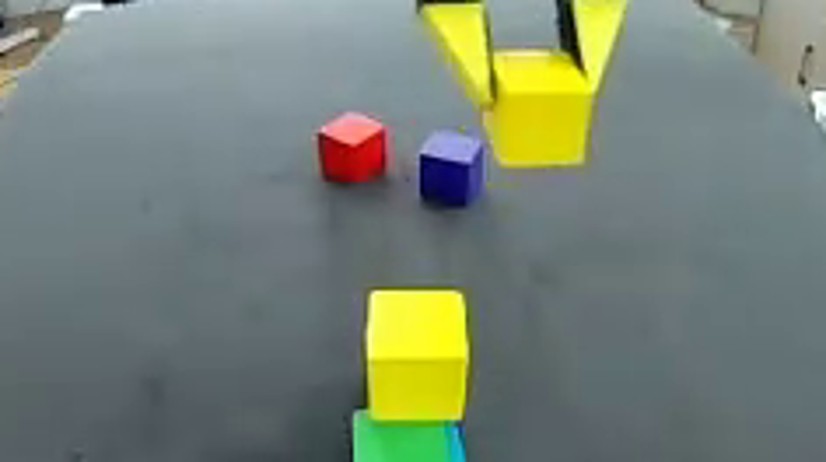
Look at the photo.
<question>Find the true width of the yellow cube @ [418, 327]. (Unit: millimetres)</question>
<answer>30 mm</answer>
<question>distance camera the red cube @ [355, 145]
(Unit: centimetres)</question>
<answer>43.1 cm</answer>
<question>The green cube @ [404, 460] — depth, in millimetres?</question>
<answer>230 mm</answer>
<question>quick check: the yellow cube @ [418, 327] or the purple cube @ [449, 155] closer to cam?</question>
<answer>The yellow cube</answer>
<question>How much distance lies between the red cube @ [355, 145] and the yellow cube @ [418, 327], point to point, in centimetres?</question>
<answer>22.5 cm</answer>
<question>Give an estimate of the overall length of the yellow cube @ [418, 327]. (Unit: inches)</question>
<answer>1.7 in</answer>
